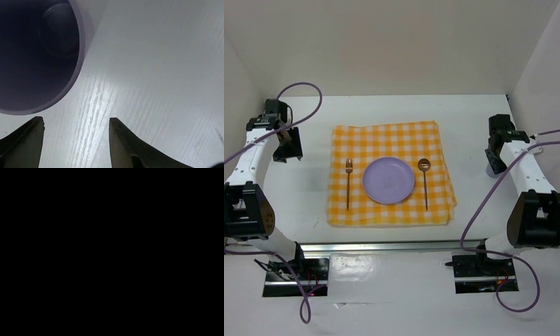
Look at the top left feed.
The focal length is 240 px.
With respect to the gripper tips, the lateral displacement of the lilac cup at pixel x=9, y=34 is 5.9 centimeters to the left.
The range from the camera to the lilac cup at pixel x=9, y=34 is 20.4 centimeters.
